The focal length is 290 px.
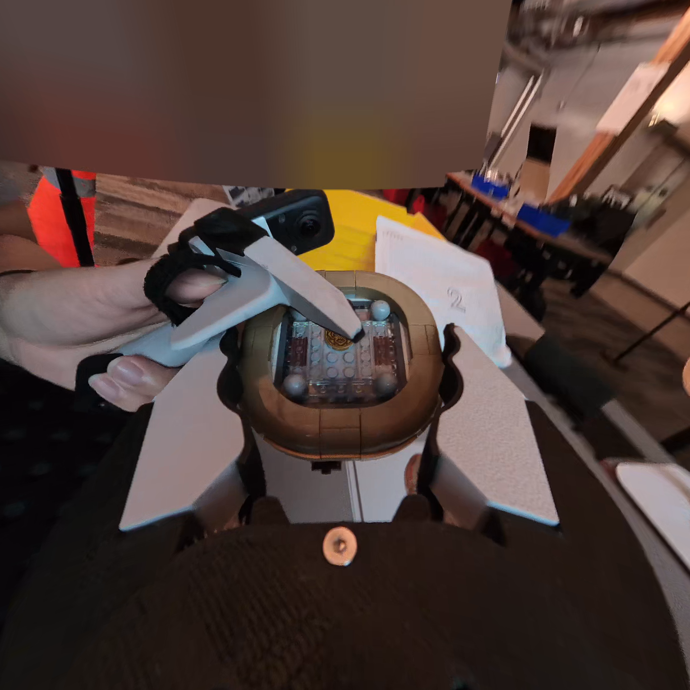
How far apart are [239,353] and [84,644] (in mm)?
93

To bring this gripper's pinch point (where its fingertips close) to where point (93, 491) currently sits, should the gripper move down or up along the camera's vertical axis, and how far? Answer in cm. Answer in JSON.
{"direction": "down", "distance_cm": 4.5}

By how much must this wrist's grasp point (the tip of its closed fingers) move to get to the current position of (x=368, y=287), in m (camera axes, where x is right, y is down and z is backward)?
(0.013, -0.015, 0.009)

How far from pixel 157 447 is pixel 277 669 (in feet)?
0.17

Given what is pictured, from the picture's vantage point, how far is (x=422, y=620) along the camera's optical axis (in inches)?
1.66

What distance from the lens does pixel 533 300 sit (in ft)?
7.06

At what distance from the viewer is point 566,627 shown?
0.136 ft

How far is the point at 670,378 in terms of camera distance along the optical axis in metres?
2.76

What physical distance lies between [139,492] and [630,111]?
156.24 inches

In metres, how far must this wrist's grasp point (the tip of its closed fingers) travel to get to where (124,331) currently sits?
0.12

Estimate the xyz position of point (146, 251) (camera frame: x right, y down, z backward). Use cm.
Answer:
(-106.4, -50.4, -155.2)

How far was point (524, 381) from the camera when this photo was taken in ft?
1.50

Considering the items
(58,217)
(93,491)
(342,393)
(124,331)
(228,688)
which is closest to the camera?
(228,688)

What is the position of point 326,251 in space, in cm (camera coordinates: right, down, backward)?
(-2.9, -14.4, -44.4)

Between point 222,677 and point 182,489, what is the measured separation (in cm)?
3.4

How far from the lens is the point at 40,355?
6.01 inches

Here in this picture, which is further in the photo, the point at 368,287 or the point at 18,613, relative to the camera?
the point at 368,287

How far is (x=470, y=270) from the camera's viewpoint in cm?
48.2

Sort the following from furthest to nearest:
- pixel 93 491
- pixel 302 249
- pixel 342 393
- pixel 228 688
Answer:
pixel 302 249 > pixel 342 393 > pixel 93 491 > pixel 228 688

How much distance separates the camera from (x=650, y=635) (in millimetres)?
44

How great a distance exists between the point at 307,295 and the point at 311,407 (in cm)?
5.1

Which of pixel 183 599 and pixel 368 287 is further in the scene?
pixel 368 287

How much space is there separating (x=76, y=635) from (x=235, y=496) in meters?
0.03

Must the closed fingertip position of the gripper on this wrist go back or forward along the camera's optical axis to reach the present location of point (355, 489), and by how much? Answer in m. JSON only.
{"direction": "forward", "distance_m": 0.090}

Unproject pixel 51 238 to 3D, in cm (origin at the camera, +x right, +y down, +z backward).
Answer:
(-99.2, -36.0, -97.8)

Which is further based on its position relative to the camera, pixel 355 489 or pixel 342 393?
pixel 355 489

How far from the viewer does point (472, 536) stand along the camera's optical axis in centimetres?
5.1
